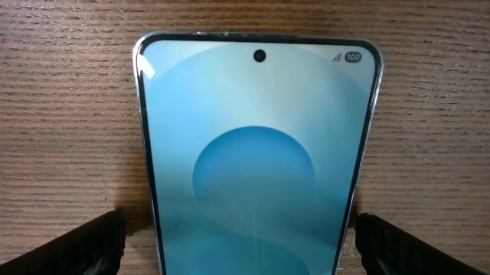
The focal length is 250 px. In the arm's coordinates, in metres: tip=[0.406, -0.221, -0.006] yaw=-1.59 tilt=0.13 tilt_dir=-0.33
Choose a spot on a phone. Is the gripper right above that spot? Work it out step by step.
Phone: pixel (257, 101)
Spot straight below the gripper: (243, 225)
Gap right in the image: about 0.003 m
Gap up in the image: about 0.049 m
Image right, in the arm's axes = (cos(yaw), sin(yaw)) = (cos(-1.59), sin(-1.59)) = (-0.019, -1.000)
Image up, in the arm's axes = (-sin(yaw), cos(yaw)) = (1.000, -0.019)
Move = gap right * image right + gap up * image up = 0.003 * (-0.019, -1.000) + 0.049 * (1.000, -0.019) = (0.049, -0.004) m
Goal = tip + move = (0.406, -0.221) + (0.049, -0.004) = (0.455, -0.225) m
Length of the move = sqrt(0.049^2 + (-0.004)^2) = 0.049 m
Lined up (within 0.02 m)? 0.049 >= 0.02, so no
